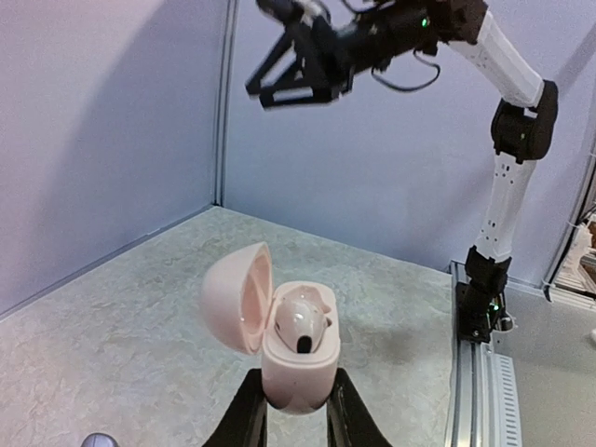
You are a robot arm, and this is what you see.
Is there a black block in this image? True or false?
false

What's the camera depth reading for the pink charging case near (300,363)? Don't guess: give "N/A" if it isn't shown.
Roughly 7.0cm.

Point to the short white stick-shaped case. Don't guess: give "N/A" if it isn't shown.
N/A

